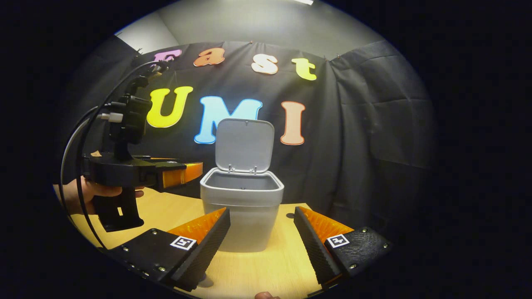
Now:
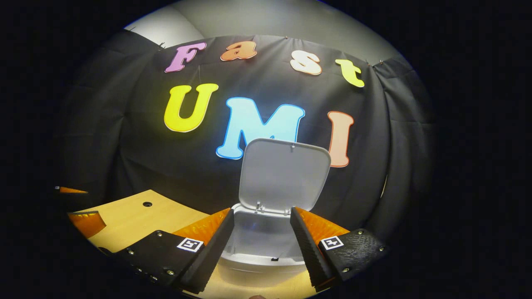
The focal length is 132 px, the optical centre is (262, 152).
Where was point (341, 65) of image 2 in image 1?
[297, 63]
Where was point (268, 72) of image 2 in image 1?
[233, 74]
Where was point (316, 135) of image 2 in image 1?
[273, 120]
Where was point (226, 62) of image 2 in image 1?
[199, 67]
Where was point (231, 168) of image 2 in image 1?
[208, 150]
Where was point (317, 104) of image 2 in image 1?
[273, 97]
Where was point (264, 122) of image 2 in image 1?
[230, 113]
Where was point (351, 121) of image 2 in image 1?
[303, 108]
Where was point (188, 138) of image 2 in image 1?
[169, 132]
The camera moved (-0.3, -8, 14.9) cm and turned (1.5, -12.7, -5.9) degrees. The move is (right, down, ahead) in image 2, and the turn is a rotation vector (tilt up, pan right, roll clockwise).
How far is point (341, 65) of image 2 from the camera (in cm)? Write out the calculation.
In image 1: (297, 63)
Lens distortion: too large to triangulate
Depth ≈ 52.0 cm
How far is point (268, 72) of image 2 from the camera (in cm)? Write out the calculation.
In image 1: (233, 74)
Lens distortion: too large to triangulate
Depth ≈ 53.8 cm
